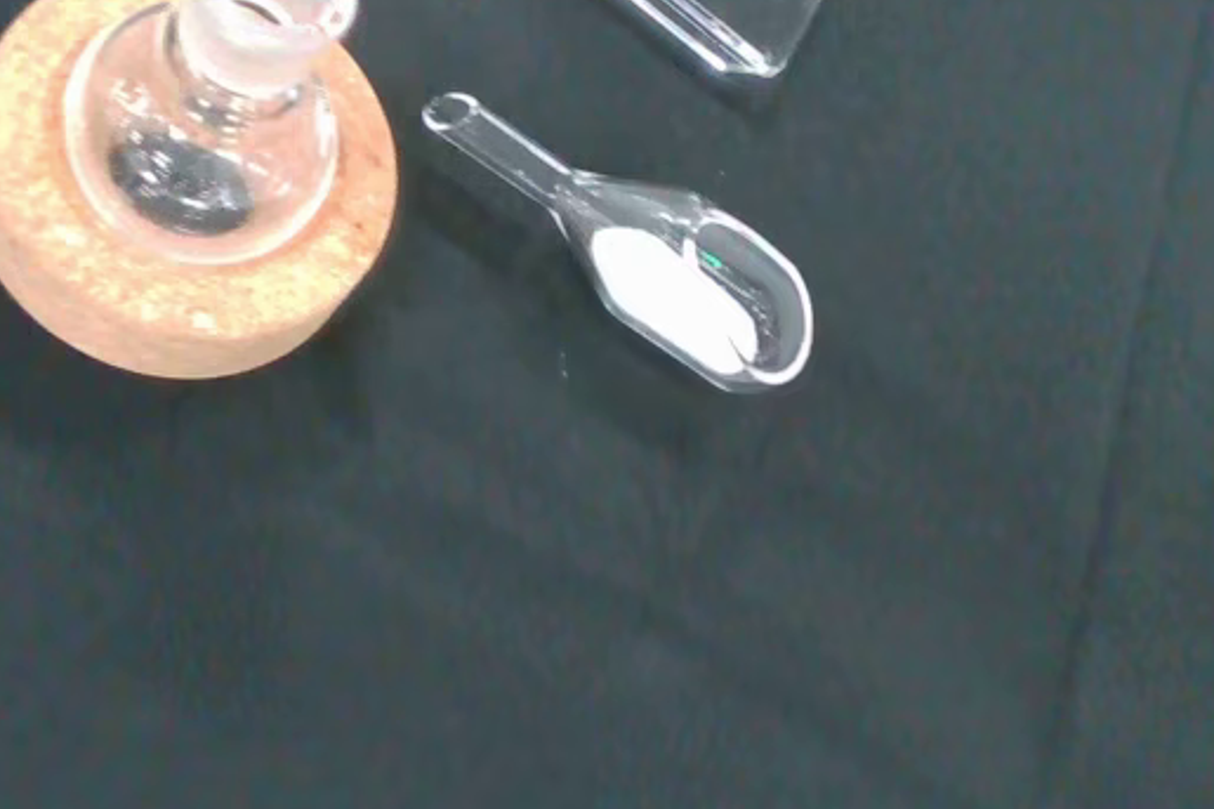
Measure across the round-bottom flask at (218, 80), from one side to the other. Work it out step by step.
Actual size ~ 4.8 cm
Opposite edges: (163, 5), (316, 211)
Size in pixels = sqrt((316 - 163)**2 + (211 - 5)**2) = 257 px
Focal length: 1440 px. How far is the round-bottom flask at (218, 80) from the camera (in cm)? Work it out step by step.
Depth = focal length * actual size / size in pixels = 1440 * 4.8 / 257 = 26.9 cm
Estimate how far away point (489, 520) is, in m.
0.316
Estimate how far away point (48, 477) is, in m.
0.277
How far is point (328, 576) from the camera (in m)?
0.296
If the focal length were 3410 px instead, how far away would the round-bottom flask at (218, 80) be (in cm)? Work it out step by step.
Depth = focal length * actual size / size in pixels = 3410 * 4.8 / 257 = 63.7 cm
